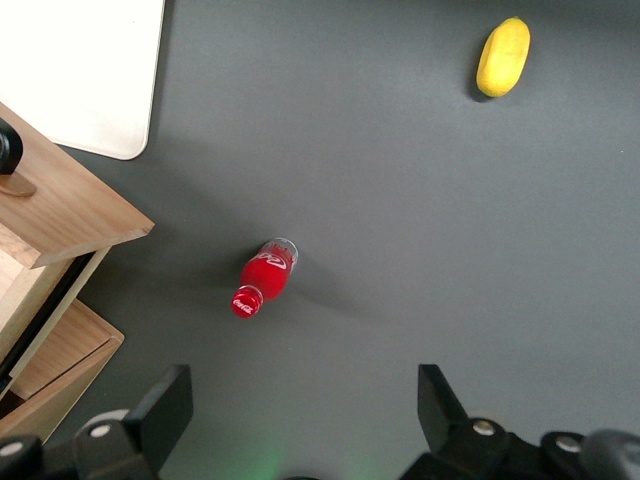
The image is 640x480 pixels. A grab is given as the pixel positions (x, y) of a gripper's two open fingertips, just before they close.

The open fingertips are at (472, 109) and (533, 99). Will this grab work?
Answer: No

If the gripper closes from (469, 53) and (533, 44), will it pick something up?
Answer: Yes

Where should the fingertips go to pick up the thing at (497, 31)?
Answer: [[466, 59], [530, 68]]

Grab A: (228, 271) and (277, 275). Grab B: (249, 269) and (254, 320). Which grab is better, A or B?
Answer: B

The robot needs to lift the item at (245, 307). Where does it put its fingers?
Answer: [[230, 282], [271, 307]]

